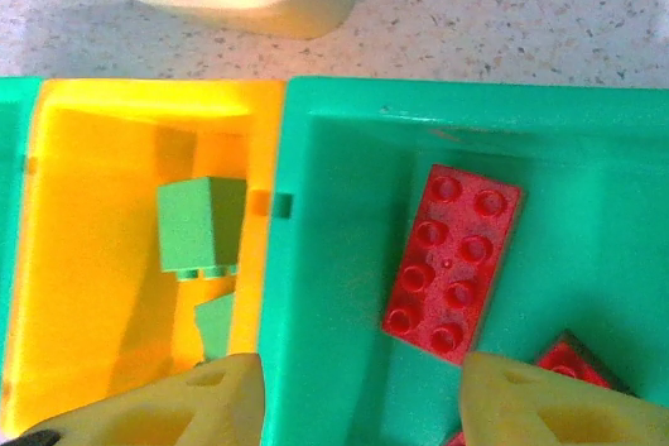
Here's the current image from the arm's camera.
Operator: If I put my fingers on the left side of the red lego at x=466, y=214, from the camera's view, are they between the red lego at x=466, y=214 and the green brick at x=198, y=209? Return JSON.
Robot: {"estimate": "yes"}
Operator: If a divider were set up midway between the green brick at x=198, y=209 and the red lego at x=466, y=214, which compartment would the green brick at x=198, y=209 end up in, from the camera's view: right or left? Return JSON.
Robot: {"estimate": "left"}
